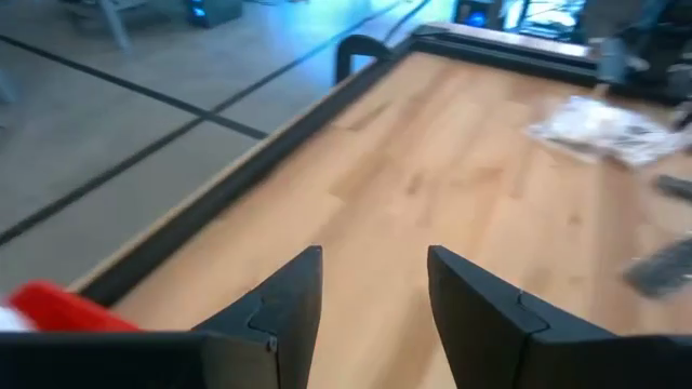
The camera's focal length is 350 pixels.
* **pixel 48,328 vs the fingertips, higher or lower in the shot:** lower
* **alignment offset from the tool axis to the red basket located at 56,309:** left: 19.0 centimeters, then down: 8.2 centimeters
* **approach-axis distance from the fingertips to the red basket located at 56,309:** 8.0 centimeters
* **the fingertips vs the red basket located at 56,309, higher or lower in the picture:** higher
